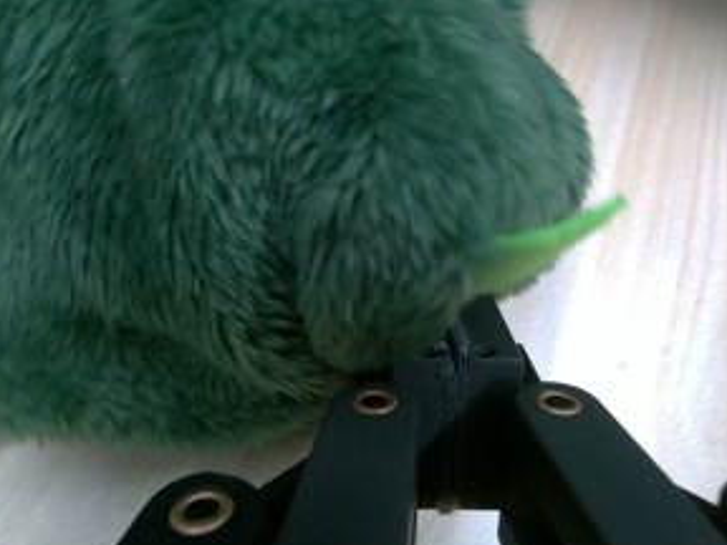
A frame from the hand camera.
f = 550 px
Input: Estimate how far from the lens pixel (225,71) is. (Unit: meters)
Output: 0.084 meters.
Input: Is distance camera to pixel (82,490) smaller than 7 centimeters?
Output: No.
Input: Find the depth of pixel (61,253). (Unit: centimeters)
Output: 9.1 centimeters.
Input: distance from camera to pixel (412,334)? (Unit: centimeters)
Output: 7.2 centimeters.
